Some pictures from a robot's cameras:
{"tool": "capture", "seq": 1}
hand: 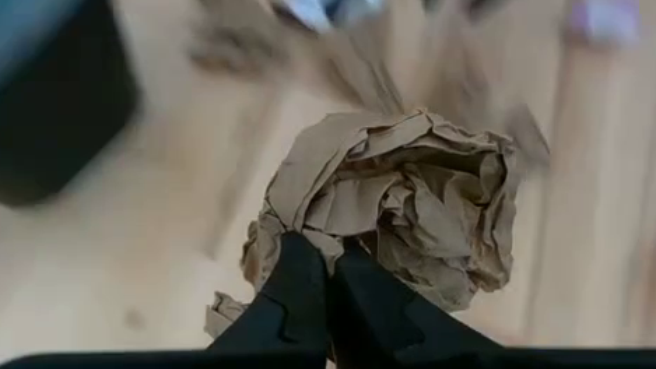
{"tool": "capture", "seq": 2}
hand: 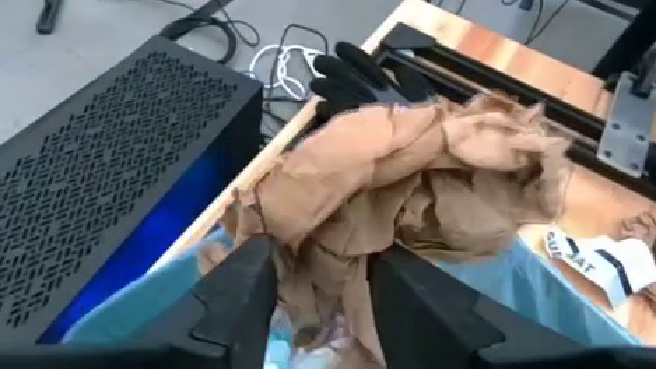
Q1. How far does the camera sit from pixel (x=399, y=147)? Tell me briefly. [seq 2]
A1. Around 106 mm.

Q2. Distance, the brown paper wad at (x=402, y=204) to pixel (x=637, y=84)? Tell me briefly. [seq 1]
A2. Roughly 390 mm in a straight line.

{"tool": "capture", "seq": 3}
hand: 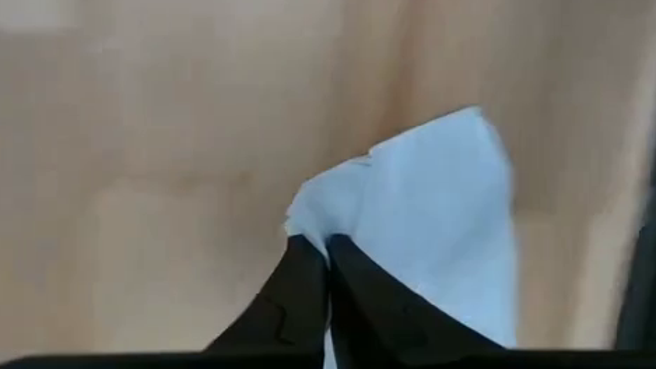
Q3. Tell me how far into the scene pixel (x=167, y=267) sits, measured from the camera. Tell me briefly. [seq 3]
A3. Roughly 107 mm.

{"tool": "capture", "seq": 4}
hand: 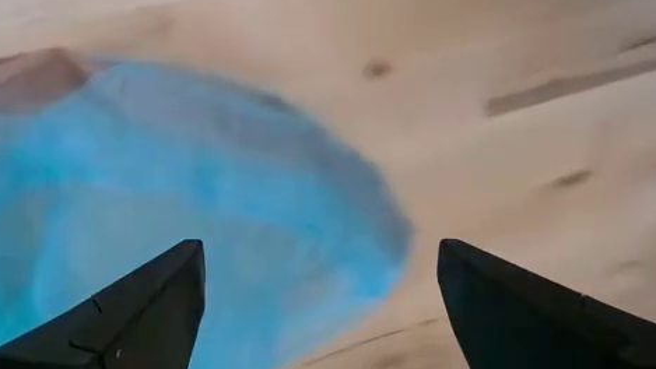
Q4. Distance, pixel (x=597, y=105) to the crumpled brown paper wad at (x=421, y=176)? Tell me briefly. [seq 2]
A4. Just about 586 mm.

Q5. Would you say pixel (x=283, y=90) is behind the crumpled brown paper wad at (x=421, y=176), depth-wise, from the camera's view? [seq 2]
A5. Yep

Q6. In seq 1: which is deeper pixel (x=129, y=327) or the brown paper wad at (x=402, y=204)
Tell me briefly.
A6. Looks like pixel (x=129, y=327).

